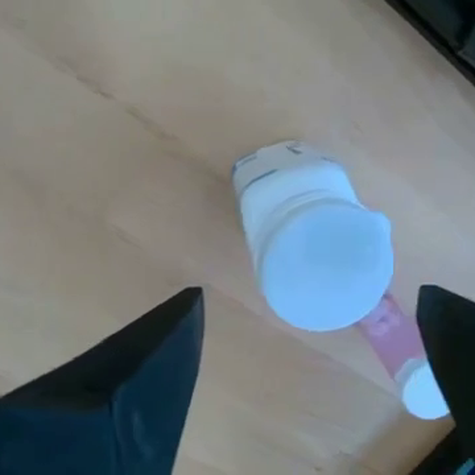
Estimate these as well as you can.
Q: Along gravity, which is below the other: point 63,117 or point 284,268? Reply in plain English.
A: Of point 63,117 and point 284,268, point 63,117 is lower.
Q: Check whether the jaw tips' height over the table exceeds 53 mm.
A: yes
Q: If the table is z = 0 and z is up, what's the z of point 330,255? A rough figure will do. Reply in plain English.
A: Point 330,255 is 80 mm above the table.
